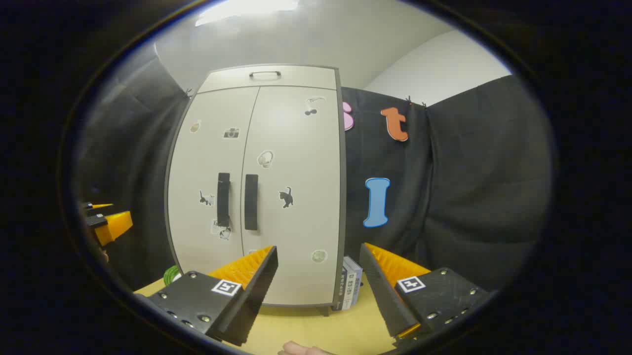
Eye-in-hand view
What's the z-distance of the surface at (355,111) from the camera?
Options: 29.2 centimeters | 53.2 centimeters | 176.9 centimeters | 97.0 centimeters
97.0 centimeters
The surface at (409,173) closer than 200 centimeters to the lens?
Options: Yes | No
Yes
How far away does the surface at (237,170) sit from the point where this was shot?
Options: 37.9 centimeters | 93.8 centimeters | 59.6 centimeters | 147.5 centimeters
37.9 centimeters
At what distance from the camera does the surface at (227,283) appear?
Options: 6.5 centimeters | 4.0 centimeters | 2.4 centimeters | 1.5 centimeters
6.5 centimeters
